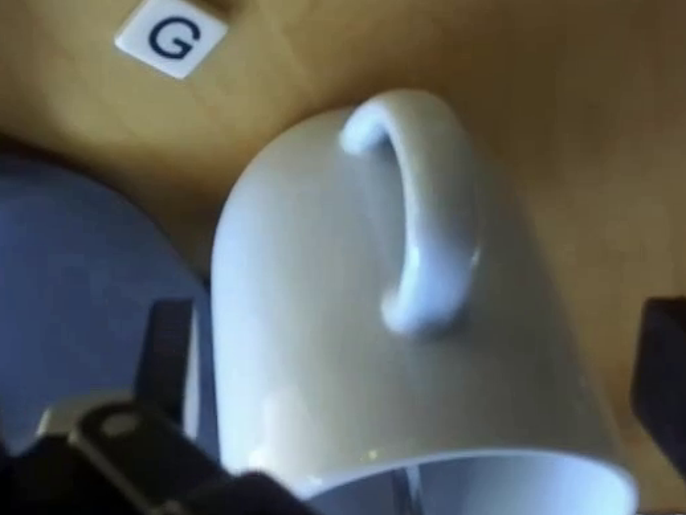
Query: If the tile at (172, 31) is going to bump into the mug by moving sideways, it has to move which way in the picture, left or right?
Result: Right
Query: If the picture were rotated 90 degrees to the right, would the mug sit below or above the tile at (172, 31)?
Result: Below
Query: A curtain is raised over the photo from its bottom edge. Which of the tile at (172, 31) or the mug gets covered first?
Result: The mug
